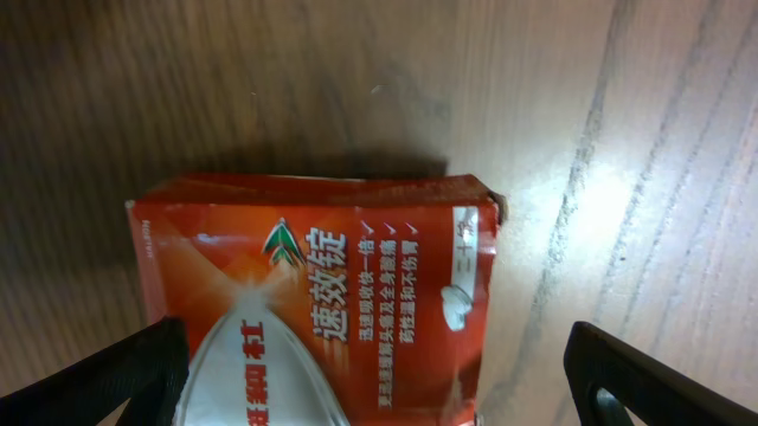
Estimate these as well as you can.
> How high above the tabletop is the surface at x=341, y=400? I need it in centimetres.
3.5 cm.
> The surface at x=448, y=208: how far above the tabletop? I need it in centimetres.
3.4 cm.
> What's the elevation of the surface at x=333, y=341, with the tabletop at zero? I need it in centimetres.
3.5 cm.
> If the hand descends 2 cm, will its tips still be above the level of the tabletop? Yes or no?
Yes.
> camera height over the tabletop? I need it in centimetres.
11.8 cm.
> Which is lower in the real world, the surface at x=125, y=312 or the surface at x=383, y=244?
The surface at x=125, y=312.
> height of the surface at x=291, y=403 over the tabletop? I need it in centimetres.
3.4 cm.
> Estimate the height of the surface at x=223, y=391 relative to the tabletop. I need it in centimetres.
3.3 cm.
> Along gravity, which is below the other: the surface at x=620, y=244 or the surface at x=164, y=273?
The surface at x=620, y=244.
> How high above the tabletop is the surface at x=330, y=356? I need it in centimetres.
3.5 cm.
